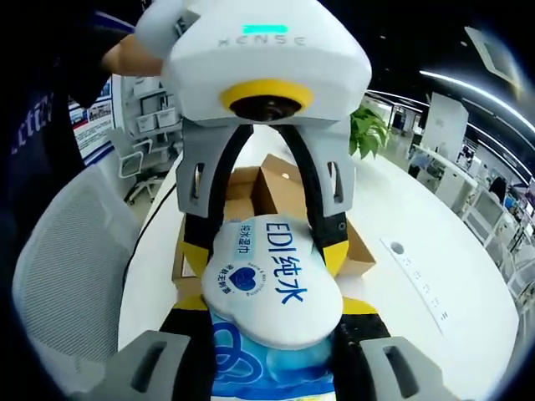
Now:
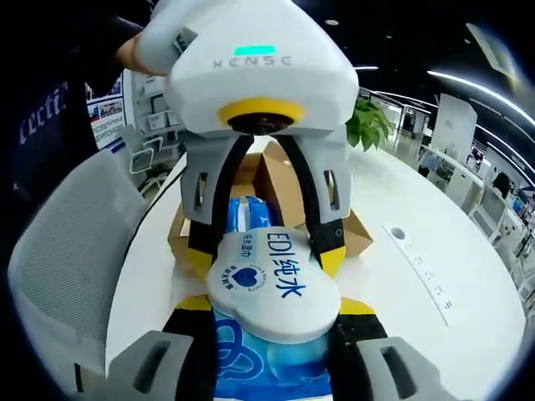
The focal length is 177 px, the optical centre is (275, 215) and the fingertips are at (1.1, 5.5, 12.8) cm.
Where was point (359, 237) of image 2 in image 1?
[361, 262]
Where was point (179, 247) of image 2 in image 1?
[184, 285]
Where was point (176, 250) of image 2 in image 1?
[181, 287]
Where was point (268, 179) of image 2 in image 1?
[267, 191]
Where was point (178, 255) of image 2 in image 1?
[181, 287]
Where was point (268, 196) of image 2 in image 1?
[267, 209]
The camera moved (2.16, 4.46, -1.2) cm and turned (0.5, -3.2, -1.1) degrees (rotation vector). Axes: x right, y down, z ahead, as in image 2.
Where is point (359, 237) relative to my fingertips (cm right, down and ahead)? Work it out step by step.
Same point in image 1: (361, 262)
Lens distortion: too large to triangulate
Estimated depth ~ 24.4 cm
Right of the camera ~ 12.7 cm
Down from the camera ~ 3.4 cm
From the fingertips = (right, down, depth) - fingertips = (12.7, 3.4, 24.4) - (1.1, 5.5, 12.8) = (11.6, -2.1, 11.6) cm
Would the fingertips close on that exact spot? no
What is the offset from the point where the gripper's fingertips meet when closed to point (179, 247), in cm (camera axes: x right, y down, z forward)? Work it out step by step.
Same point in image 1: (184, 285)
Lens distortion: too large to triangulate
Estimated depth ~ 20.0 cm
Right of the camera ~ -12.4 cm
Down from the camera ~ 4.2 cm
From the fingertips = (right, down, depth) - fingertips = (-12.4, 4.2, 20.0) - (1.1, 5.5, 12.8) = (-13.5, -1.3, 7.2) cm
Would the fingertips close on that exact spot? no
